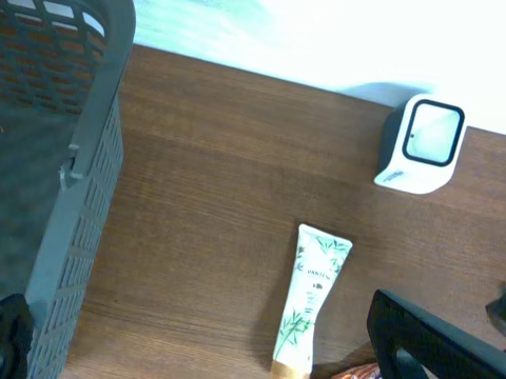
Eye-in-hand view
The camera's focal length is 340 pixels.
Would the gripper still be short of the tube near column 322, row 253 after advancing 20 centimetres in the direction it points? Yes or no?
Yes
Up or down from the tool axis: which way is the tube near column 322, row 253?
It's down.
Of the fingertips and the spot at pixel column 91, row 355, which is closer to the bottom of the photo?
The spot at pixel column 91, row 355 is closer to the bottom edge than the fingertips.
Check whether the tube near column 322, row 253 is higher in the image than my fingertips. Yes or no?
Yes.
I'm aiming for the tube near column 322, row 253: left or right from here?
Right, no doubt.
